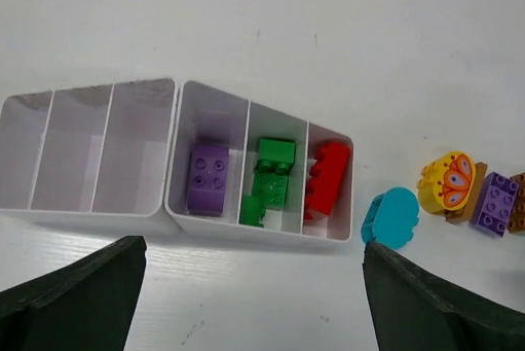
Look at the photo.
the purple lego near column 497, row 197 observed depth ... 0.415 m
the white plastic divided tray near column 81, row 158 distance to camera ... 0.363 m
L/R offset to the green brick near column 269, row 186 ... Right 0.006 m
